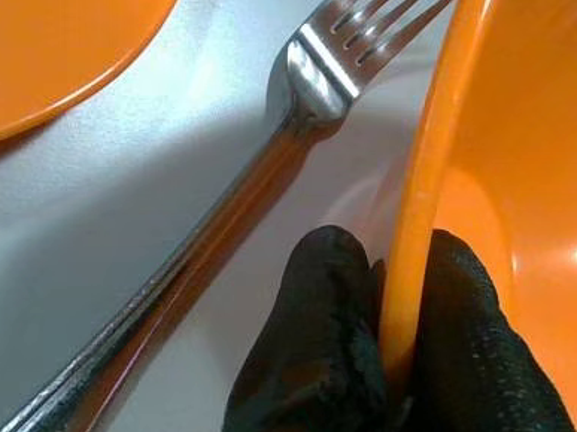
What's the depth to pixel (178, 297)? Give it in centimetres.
13.9 cm
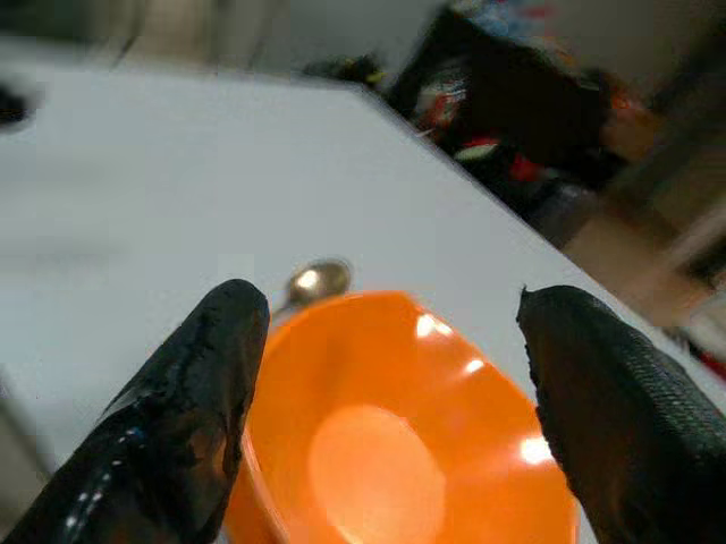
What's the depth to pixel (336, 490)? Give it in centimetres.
24.2 cm
